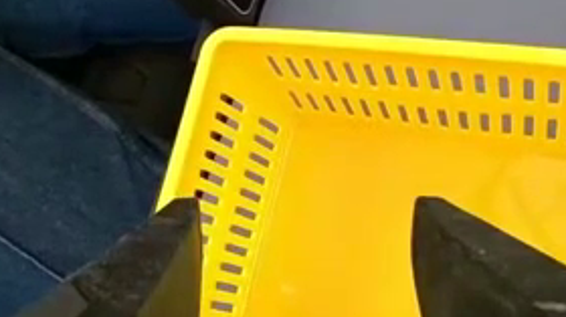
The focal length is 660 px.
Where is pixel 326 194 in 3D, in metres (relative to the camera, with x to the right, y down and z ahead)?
(0.016, 0.013, 0.250)

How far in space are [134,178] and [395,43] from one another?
18.0cm

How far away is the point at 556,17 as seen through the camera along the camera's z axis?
0.784 ft

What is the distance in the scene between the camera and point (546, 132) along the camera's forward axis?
212mm

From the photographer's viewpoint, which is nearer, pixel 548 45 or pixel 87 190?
pixel 548 45

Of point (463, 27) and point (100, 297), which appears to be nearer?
point (100, 297)

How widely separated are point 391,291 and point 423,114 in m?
0.06

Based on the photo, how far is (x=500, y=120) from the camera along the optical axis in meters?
0.21

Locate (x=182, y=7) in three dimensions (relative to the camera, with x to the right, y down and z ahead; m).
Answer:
(-0.041, -0.062, 0.262)

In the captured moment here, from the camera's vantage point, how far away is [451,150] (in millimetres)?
237

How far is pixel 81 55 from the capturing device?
0.38 metres

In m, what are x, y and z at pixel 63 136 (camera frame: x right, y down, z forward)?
(-0.118, -0.012, 0.346)

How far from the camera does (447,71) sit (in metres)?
0.20

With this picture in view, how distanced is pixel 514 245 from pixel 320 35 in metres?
0.13

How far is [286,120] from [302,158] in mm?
16

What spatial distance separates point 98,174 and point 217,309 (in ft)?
0.44

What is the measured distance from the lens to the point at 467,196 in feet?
0.76

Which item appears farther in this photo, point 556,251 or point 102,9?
point 102,9

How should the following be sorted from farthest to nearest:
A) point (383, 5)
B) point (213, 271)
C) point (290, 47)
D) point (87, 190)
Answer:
1. point (87, 190)
2. point (383, 5)
3. point (213, 271)
4. point (290, 47)

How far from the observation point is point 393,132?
244mm

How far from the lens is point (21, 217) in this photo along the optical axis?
0.34 meters

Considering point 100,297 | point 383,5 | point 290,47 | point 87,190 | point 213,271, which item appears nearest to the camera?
point 100,297
